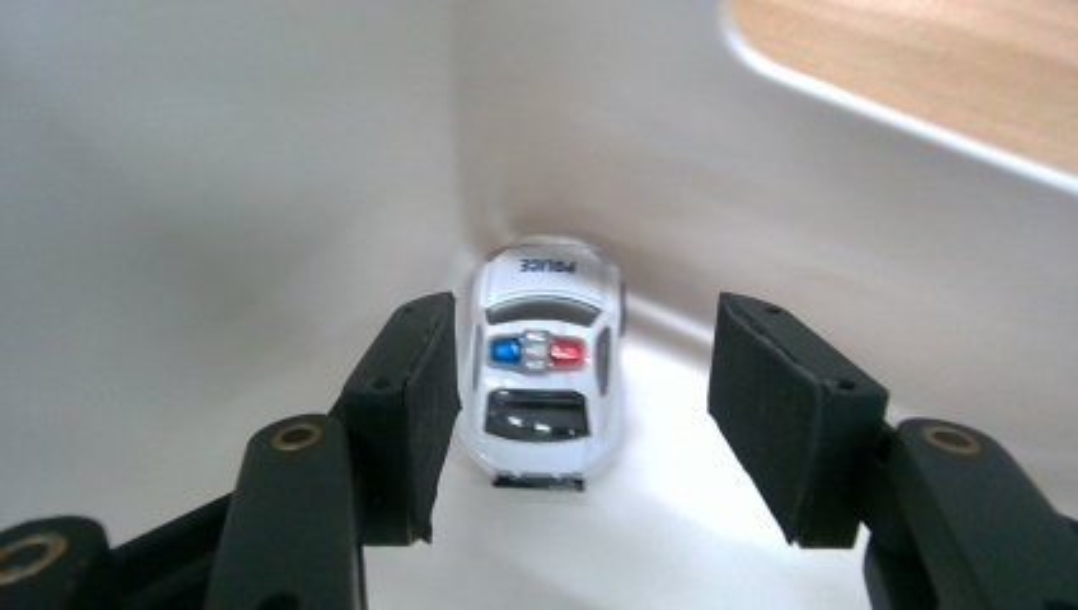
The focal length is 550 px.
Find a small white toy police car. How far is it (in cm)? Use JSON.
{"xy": [540, 418], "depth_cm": 12.2}
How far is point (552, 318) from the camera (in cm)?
12.7
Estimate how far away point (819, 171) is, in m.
0.096
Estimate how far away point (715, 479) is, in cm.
15.1
